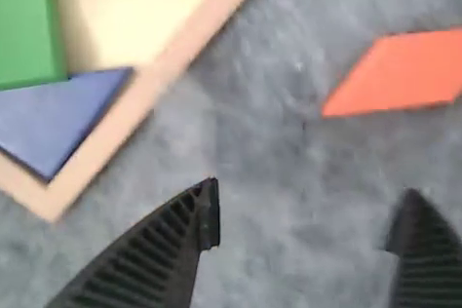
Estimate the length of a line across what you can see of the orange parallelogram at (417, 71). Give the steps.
Physical size ≈ 2.7 cm
Endpoints: (413, 32), (422, 106)
Apparent size = √((422 − 413)² + (106 − 32)²) = 75 px
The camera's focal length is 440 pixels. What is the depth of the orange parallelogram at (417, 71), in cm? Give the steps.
Depth = focal length × physical size ÷ apparent size = 440 × 2.7 ÷ 75 = 15.8 cm
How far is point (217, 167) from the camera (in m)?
0.165
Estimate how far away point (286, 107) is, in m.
0.163
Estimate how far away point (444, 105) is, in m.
0.168
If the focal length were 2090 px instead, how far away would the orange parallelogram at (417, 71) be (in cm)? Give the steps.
Depth = focal length × physical size ÷ apparent size = 2090 × 2.7 ÷ 75 = 75.2 cm
